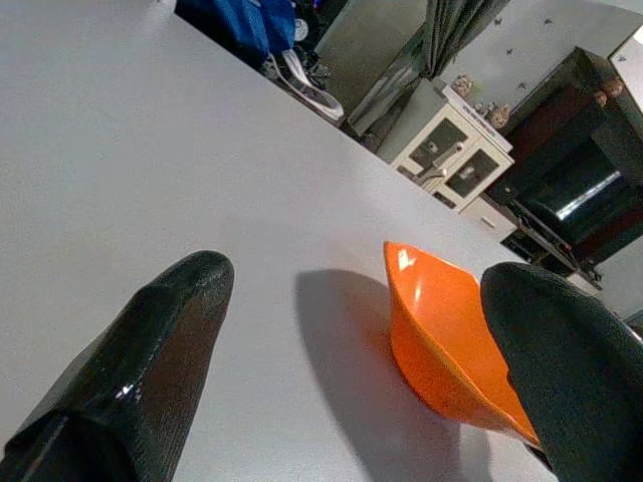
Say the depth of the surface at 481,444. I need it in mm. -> roughly 301 mm
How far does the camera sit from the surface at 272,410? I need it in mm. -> roughly 200 mm
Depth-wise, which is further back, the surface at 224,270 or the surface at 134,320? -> the surface at 224,270
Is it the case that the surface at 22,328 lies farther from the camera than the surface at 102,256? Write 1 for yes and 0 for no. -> 0
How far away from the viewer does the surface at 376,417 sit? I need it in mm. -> roughly 246 mm
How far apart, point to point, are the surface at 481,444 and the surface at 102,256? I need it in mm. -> roughly 285 mm
